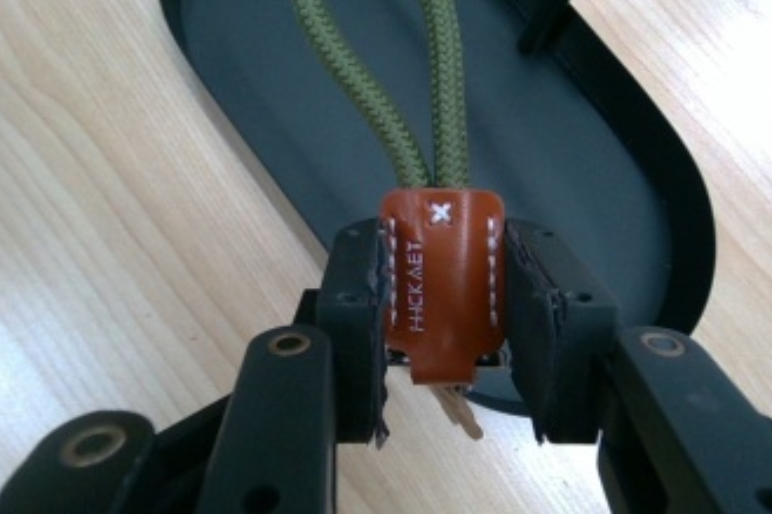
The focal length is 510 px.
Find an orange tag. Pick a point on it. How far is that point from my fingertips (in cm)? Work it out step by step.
Where the fingertips would meet: at (440, 271), depth ≈ 11.2 cm
Orange tag: at (444, 224), depth ≈ 9.8 cm
Forward = object depth - fingertip depth = 9.8 - 11.2 = -1.4 cm
Right of the fingertips ≈ 0.0 cm
Down from the fingertips ≈ -1.0 cm
Straight-line distance = √(forward² + right² + down²) = √((-1.4)² + 0.0² + (-1.0)²) = 1.7 cm
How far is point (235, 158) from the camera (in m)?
0.24
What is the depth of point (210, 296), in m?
0.23
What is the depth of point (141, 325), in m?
0.22
